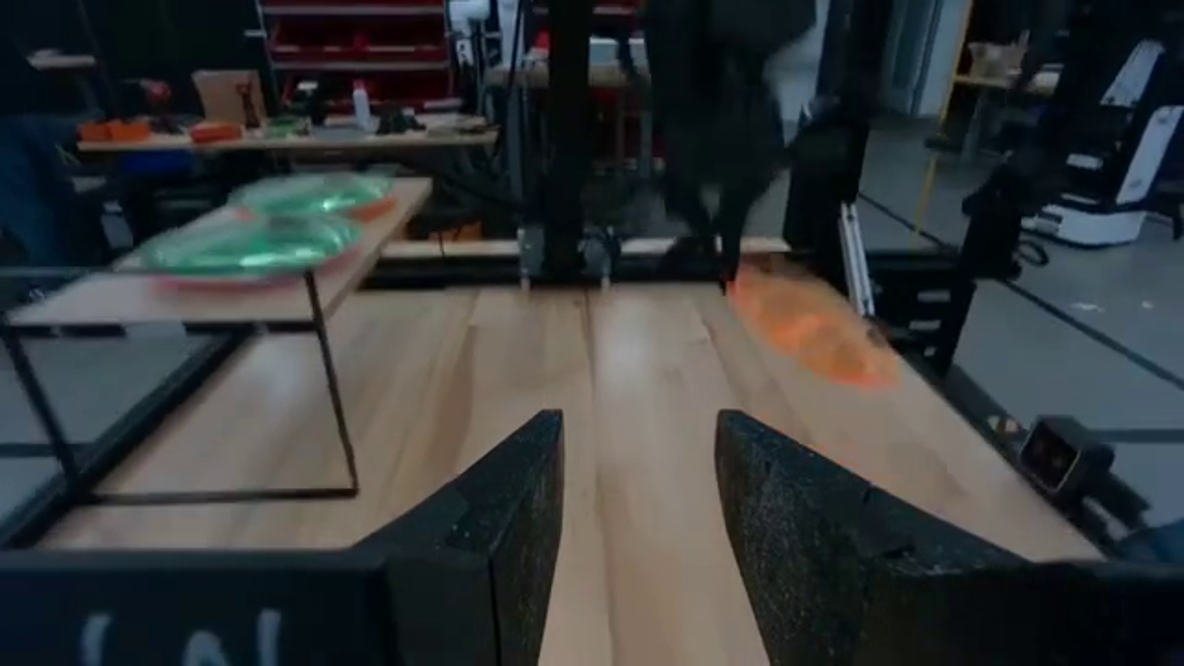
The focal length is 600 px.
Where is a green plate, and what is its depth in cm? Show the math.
Pixel: (319, 193)
Edge pixels: (234, 193), (389, 193)
Size in pixels = 389 − 234 = 155 px
True size ≈ 15.5 cm
Distance = focal length × true size ÷ size in pixels = 600 × 15.5 ÷ 155 = 60.0 cm
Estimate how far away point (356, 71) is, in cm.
372.5
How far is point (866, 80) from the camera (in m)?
0.71
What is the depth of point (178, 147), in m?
2.60
